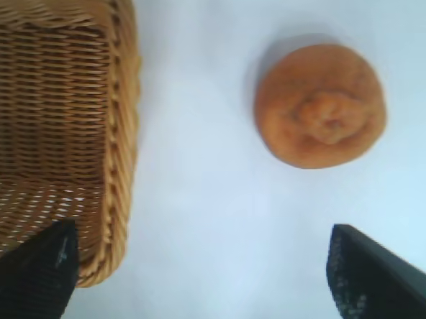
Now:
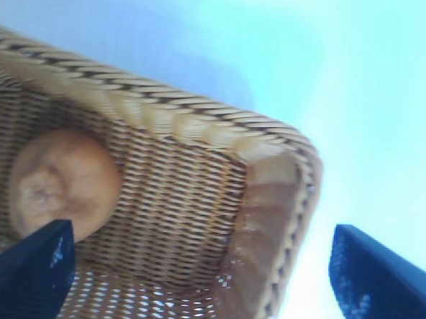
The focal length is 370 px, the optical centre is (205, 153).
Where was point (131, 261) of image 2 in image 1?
[35, 165]
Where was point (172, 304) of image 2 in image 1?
[82, 199]
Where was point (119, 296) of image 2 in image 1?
[24, 198]
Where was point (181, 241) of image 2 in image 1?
[76, 134]
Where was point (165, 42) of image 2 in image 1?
out of view
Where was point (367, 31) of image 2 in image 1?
out of view
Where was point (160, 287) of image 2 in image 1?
[70, 185]
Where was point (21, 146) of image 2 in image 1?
out of view
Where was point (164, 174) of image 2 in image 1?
[37, 68]
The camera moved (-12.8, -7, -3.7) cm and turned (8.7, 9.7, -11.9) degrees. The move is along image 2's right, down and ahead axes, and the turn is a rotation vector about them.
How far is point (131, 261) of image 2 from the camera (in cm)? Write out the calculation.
Match in image 1: (35, 165)
Lens distortion: small
Corrected for the turn = (35, 165) rotated by (-8.7, -9.7, 11.9) degrees = (-55, 179)
Parallax in x = -55 - 131 = -186 px
Pixels from centre = -55 - 205 = -260 px
Depth = (focal length * move right - pixels from centre * move ahead) / parallax = (370 * (-12.8) - (-260) * (-3.7)) / (-186) = (-4736 - 962) / (-186) = -5698 / (-186) = 30.6 cm
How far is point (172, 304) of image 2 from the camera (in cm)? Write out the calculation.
Match in image 1: (82, 199)
Lens distortion: small
Corrected for the turn = (82, 199) rotated by (-8.7, -9.7, 11.9) degrees = (-11, 227)
Parallax in x = -11 - 172 = -183 px
Pixels from centre = -11 - 205 = -216 px
Depth = (focal length * move right - pixels from centre * move ahead) / parallax = (370 * (-12.8) - (-216) * (-3.7)) / (-183) = (-4736 - 799.2) / (-183) = -5535.2 / (-183) = 30.2 cm
